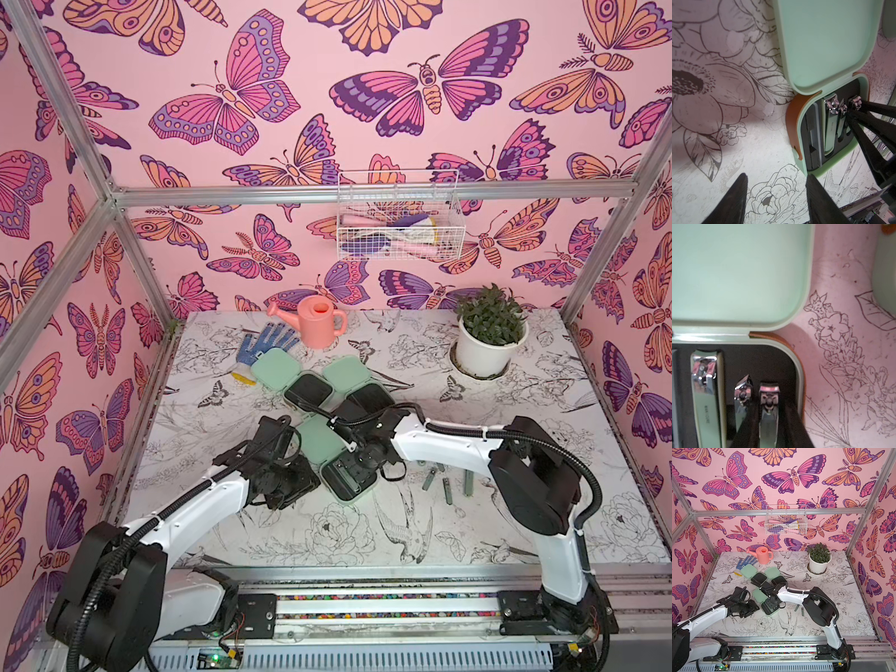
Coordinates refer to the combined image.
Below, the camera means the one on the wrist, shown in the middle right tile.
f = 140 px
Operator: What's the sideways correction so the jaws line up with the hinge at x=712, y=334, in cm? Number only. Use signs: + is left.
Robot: 3.4
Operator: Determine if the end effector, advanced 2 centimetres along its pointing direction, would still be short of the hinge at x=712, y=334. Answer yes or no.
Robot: no
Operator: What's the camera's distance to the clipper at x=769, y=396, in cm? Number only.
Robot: 8.6
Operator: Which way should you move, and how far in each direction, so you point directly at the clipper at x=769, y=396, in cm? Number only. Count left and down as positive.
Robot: 0.2, -1.5
